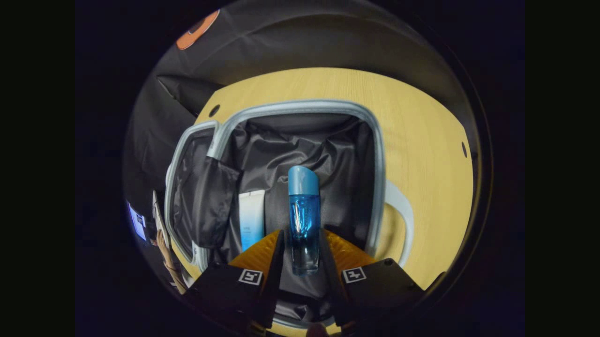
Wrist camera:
Q: How far apart are pixel (381,261) and pixel (331,182) in real space, point to point? Answer in centimetres. Reply in plain English.
A: Pixel (381,261) and pixel (331,182) are 12.9cm apart.
Q: Out of pixel (415,104) and pixel (331,182), which is closer in? Reply in plain English.
A: Of pixel (415,104) and pixel (331,182), the shallower in depth is pixel (331,182).
Q: Tell me: pixel (381,261) or pixel (296,158), which is nearer the camera? Reply in plain English.
A: Comparing pixel (381,261) with pixel (296,158), the nearer to the camera is pixel (381,261).
Q: So how far away from us is pixel (318,158) in this picture? Answer in centimetres. Reply in plain English.
A: The camera is separated from pixel (318,158) by 20.3cm.
Q: How far away does pixel (265,221) sit from the point where this was shot? Answer in centimetres. Reply in plain English.
A: The estimated depth of pixel (265,221) from the camera is 20.0cm.
Q: dist pixel (415,104) to pixel (296,158)? Answer in centimetres. Reply in plain English.
A: Between pixel (415,104) and pixel (296,158), the distance is 30.1cm.
